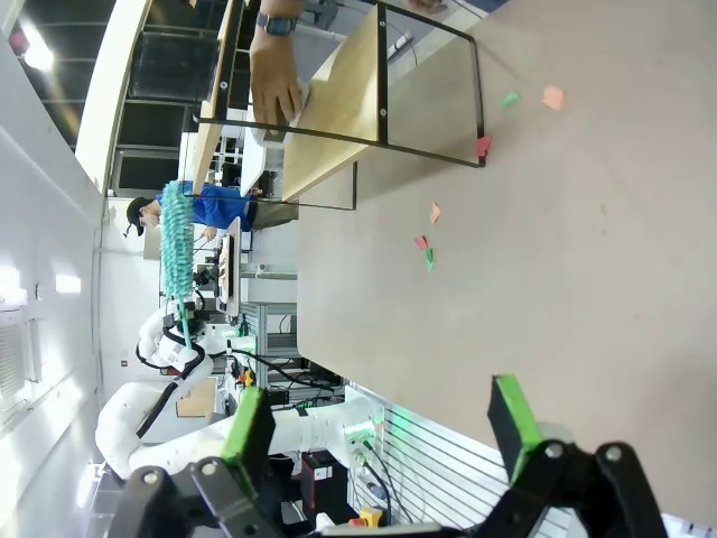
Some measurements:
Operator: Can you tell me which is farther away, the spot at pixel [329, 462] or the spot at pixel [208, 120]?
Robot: The spot at pixel [329, 462], by depth.
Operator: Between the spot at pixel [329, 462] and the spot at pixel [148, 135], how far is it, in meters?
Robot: About 4.797 meters apart.
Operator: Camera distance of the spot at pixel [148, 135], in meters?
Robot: Close to 4.738 meters.
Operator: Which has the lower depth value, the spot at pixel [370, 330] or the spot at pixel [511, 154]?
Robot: I'd say the spot at pixel [511, 154].
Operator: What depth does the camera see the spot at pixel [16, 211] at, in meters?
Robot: Around 2.321 meters.
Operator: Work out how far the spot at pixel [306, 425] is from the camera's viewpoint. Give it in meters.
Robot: It's roughly 0.970 meters from the lens.
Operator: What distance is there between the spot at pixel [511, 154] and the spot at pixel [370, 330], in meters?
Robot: Somewhere around 0.449 meters.
